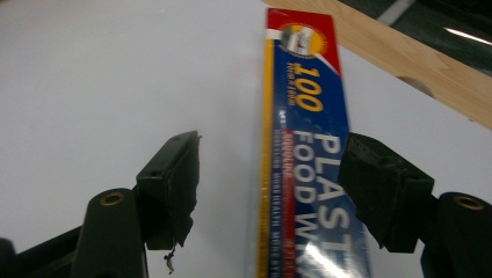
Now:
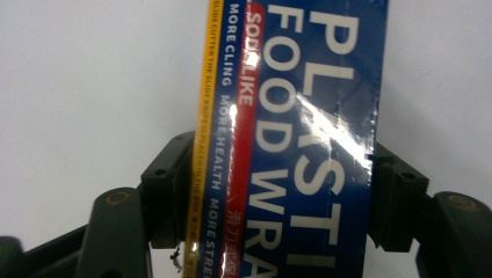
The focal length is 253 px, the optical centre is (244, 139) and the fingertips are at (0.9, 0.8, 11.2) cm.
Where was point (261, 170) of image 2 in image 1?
[300, 214]
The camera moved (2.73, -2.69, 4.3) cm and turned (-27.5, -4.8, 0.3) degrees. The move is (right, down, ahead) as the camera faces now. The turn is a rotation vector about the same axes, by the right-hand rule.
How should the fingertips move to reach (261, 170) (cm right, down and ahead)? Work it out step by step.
Match in image 1: (300, 214)
Lens distortion: small
Without the rotation = (300, 214) rotated by (27.5, 4.8, -0.3) degrees = (322, 90)
Parallax in y = 90 − 170 = -80 px
Pixels from centre = 90 − 139 = -49 px
Depth = (focal length × move down − pixels from centre × move ahead) ÷ parallax = (253 × (-2.69) − (-49) × 4.3) ÷ (-80) = (-680.57 − (-210.7)) ÷ (-80) = -469.87 ÷ (-80) = 5.9 cm
Right of the camera = (x − centre x) × depth ÷ focal length = (261 − 244) × 5.9 ÷ 253 = 0.4 cm
Down from the camera = (y − centre y) × depth ÷ focal length = (170 − 139) × 5.9 ÷ 253 = 0.7 cm
Offset = (right, down, depth) − fingertips = (0.4, 0.7, 5.9) − (0.9, 0.8, 11.2) = (-0.5, -0.1, -5.3) cm
Between the fingers? no
